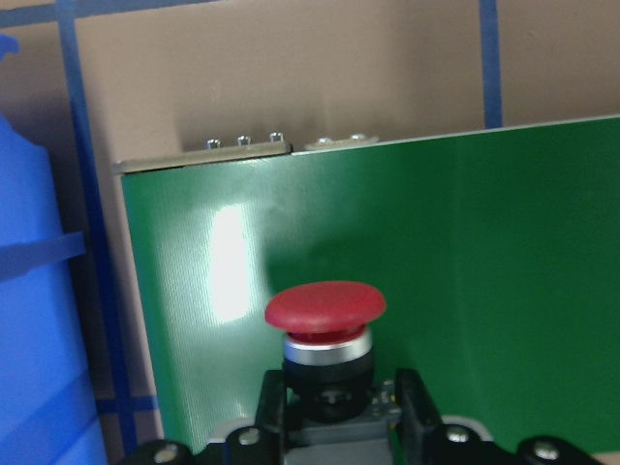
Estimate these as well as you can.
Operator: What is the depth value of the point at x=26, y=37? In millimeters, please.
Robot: 260mm
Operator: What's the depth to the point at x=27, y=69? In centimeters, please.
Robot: 26.2cm
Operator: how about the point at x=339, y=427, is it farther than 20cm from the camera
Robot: no
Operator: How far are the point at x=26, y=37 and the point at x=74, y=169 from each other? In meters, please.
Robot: 0.080m
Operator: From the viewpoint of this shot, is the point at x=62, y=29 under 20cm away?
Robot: no
